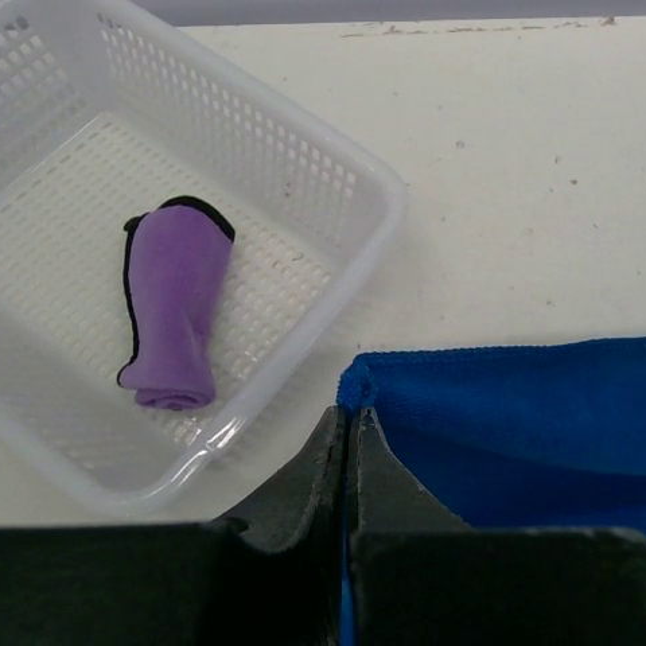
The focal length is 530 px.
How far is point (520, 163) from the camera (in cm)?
47.3
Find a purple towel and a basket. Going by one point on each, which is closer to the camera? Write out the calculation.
Purple towel: at (178, 245), depth: about 35.7 cm
Basket: at (88, 113), depth: about 45.6 cm
Compare the depths: 35.7 < 45.6
Closer: purple towel
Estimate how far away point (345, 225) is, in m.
0.386
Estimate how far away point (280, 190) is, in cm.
41.0
